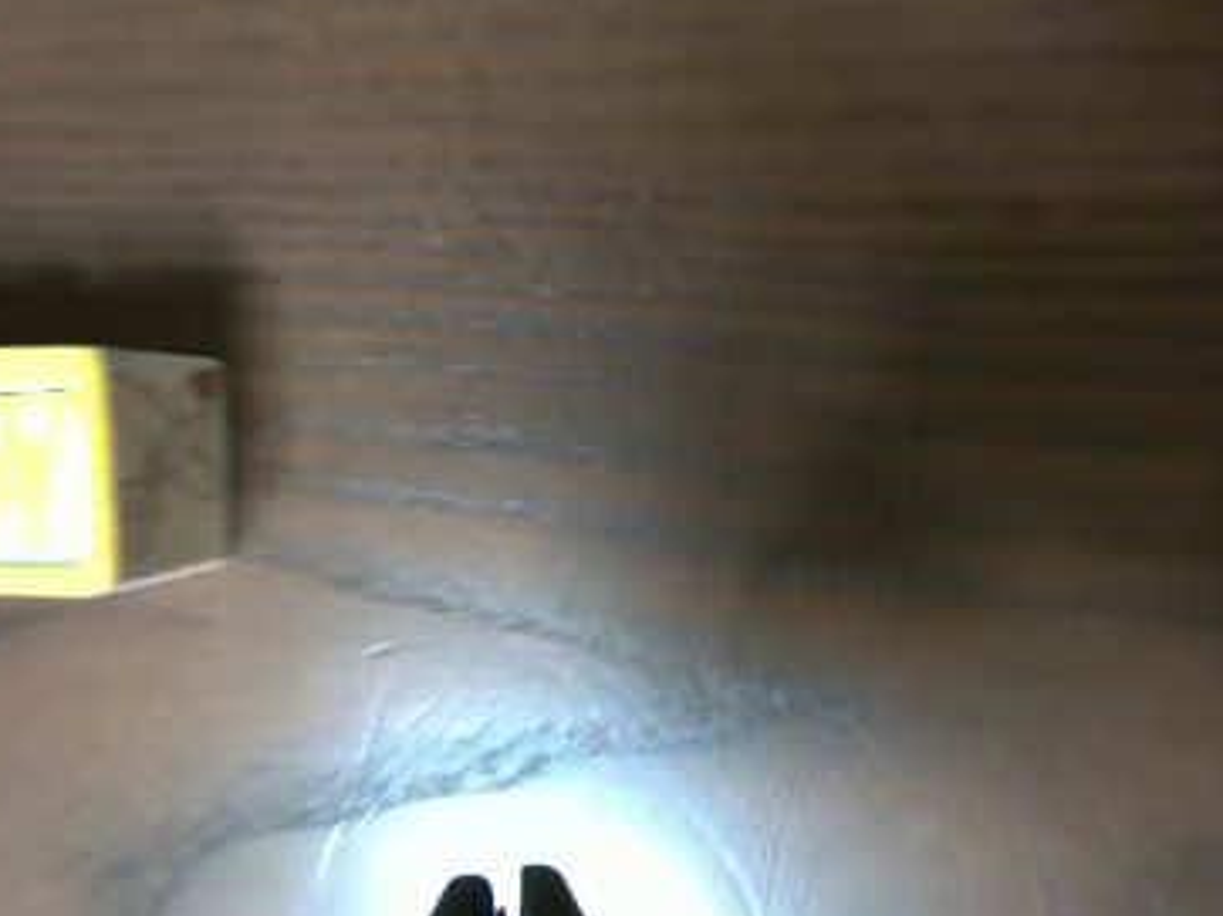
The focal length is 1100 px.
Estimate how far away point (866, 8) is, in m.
0.127
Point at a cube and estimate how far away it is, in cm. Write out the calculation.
Pixel: (65, 437)
Edge pixels: (64, 349), (64, 596)
Span in the image = 596 − 349 = 247 px
Real span ≈ 2.9 cm
Distance = focal length × real span ÷ span in the image = 1100 × 2.9 ÷ 247 = 12.9 cm
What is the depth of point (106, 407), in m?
0.128
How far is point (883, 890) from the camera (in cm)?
14.0
